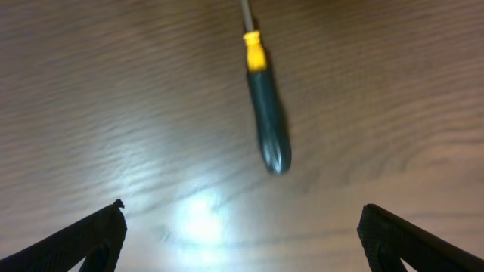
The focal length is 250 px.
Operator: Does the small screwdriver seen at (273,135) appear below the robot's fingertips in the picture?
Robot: No.
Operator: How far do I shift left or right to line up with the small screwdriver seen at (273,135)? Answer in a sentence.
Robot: Seen from the wrist camera, the small screwdriver seen at (273,135) is offset from the fingertips by 0.9 in to the right.
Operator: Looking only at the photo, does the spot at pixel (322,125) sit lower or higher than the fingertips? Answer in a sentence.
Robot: The spot at pixel (322,125) is higher in the photo.
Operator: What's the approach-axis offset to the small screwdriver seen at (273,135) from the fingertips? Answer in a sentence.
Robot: The fingertips would draw level with the small screwdriver seen at (273,135) after a forward move of 3.2 in.
